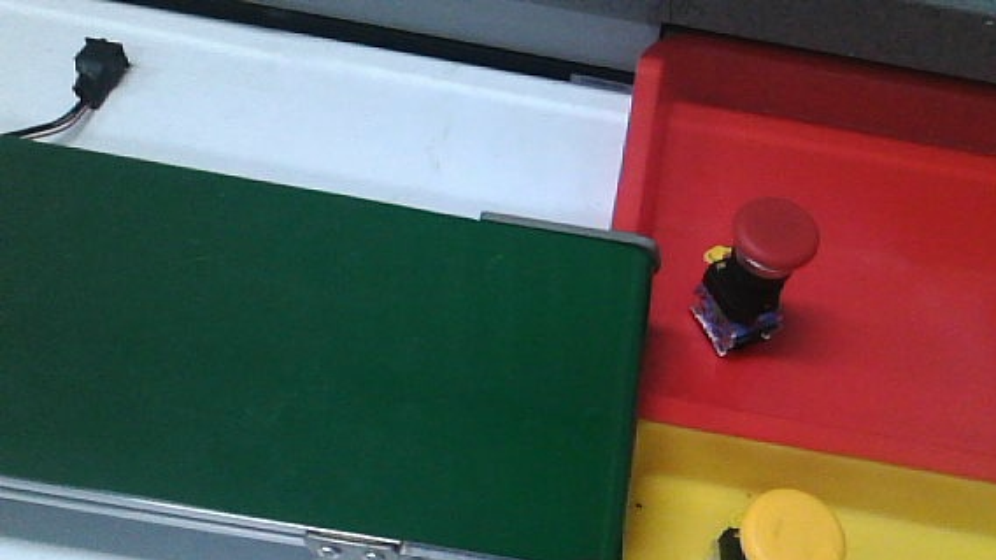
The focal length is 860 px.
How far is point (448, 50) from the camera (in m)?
0.524
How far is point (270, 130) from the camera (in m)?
0.480
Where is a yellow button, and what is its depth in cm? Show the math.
Pixel: (793, 539)
Endpoints: (740, 540), (844, 540)
Apparent size = 844 − 740 = 104 px
True size ≈ 3.7 cm
Depth = focal length × true size ÷ apparent size = 860 × 3.7 ÷ 104 = 30.6 cm
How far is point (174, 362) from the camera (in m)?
0.328
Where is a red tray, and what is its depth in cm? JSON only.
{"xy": [949, 343], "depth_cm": 44.5}
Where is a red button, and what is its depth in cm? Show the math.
Pixel: (774, 229)
Endpoints: (733, 235), (818, 235)
Apparent size = 818 − 733 = 85 px
True size ≈ 3.6 cm
Depth = focal length × true size ÷ apparent size = 860 × 3.6 ÷ 85 = 36.4 cm
